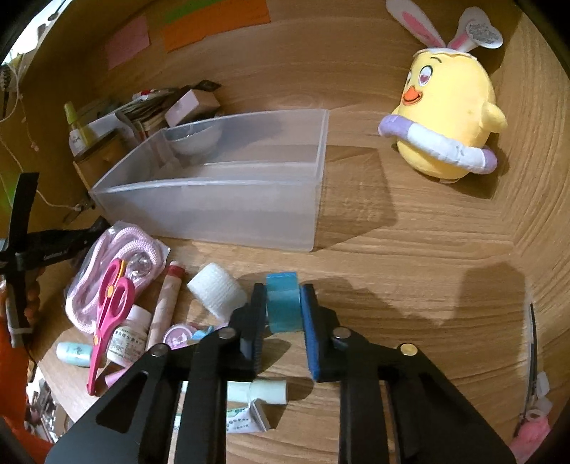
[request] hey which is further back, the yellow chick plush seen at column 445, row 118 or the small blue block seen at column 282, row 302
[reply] yellow chick plush
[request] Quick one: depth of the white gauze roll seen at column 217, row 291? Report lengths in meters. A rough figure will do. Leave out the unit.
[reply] 0.13
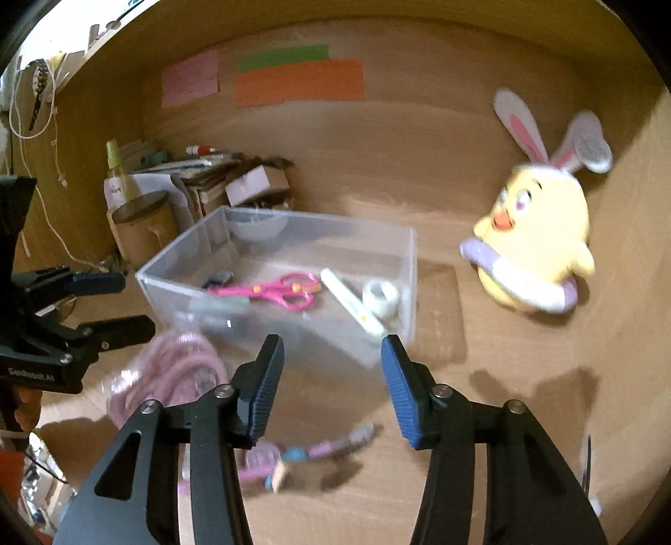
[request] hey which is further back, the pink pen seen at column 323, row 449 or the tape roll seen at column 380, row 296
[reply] tape roll
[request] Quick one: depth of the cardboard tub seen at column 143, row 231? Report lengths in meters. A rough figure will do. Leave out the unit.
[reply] 0.26
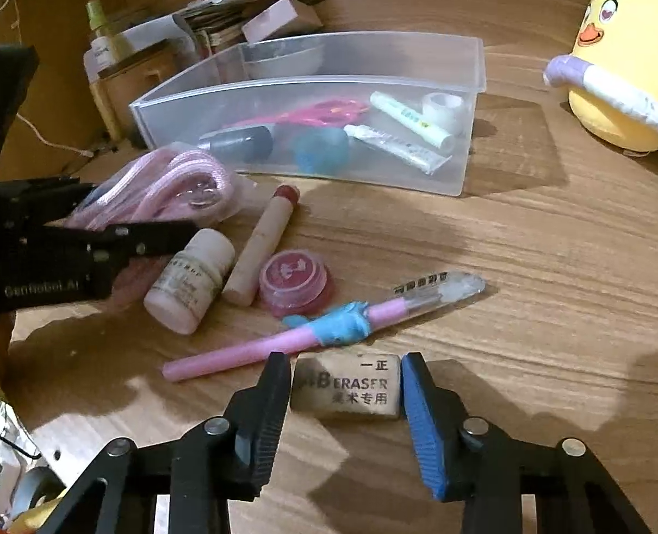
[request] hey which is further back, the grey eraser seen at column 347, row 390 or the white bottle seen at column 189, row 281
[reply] white bottle
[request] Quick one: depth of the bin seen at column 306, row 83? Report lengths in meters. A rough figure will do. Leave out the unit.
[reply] 0.17
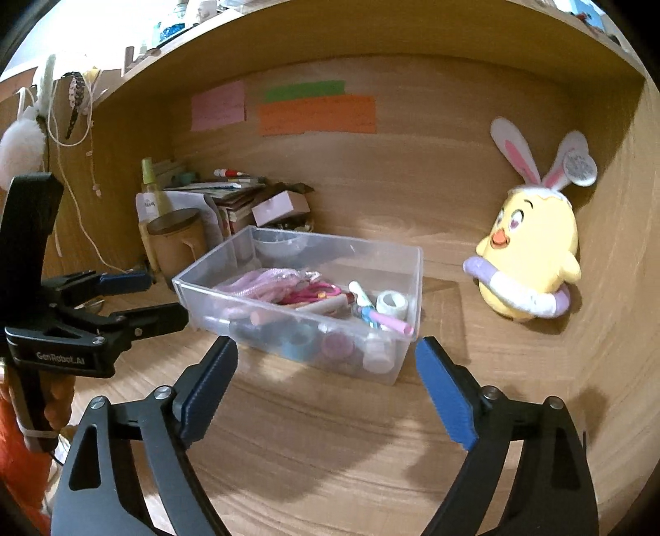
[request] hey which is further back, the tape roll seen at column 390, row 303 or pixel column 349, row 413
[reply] tape roll seen at column 390, row 303
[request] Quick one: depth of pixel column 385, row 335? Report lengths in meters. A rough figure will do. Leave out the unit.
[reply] 0.19
